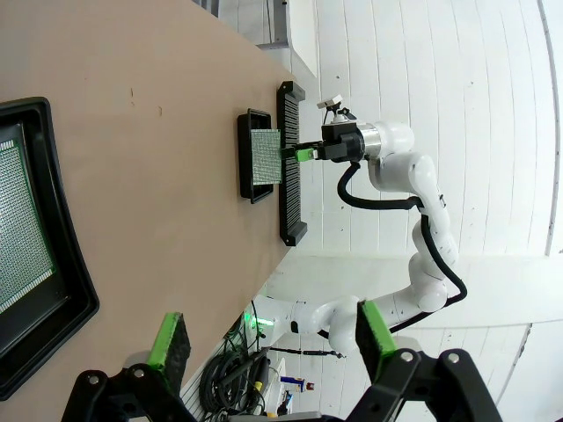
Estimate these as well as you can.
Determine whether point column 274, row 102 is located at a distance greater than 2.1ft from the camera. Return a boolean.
True
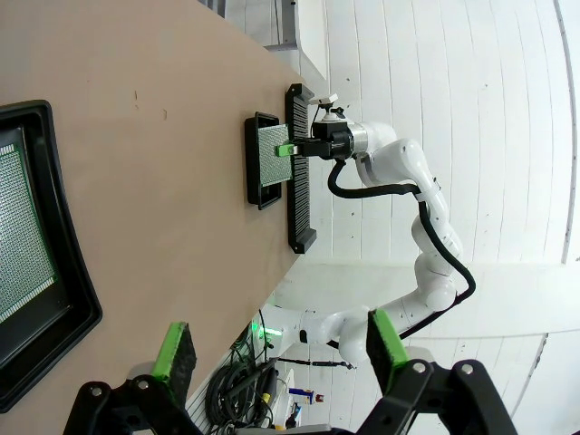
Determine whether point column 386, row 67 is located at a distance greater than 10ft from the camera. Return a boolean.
False
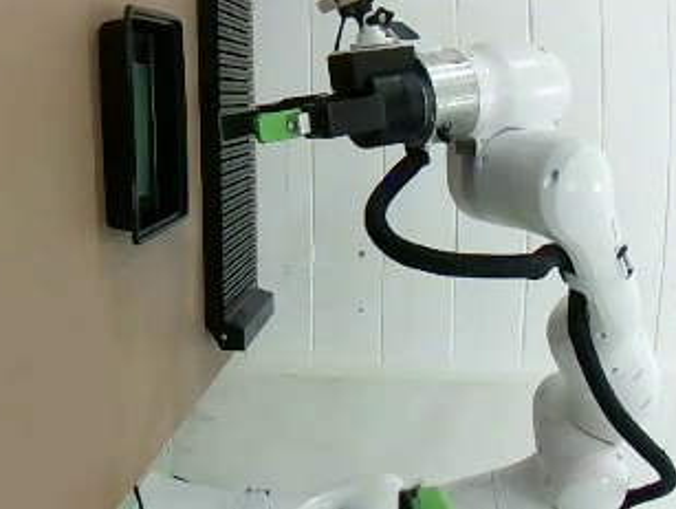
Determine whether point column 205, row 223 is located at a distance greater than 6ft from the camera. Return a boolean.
False
